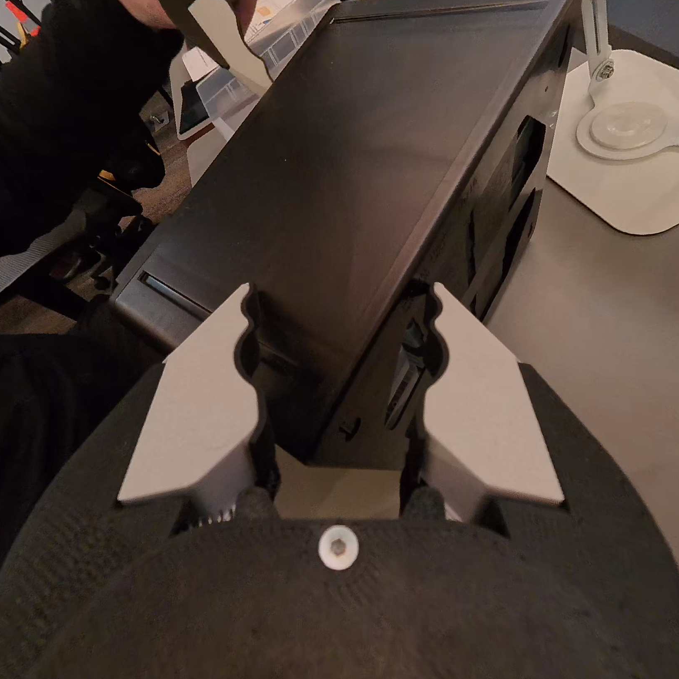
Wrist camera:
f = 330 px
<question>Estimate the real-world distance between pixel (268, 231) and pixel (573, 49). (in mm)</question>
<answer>510 millimeters</answer>
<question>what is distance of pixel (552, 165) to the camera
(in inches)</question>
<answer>13.6 inches</answer>
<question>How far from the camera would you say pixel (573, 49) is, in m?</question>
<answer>0.393 meters</answer>
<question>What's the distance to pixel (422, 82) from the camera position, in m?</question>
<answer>0.165 meters</answer>
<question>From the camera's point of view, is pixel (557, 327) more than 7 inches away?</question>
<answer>Yep</answer>
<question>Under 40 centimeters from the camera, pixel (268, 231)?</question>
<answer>Yep</answer>
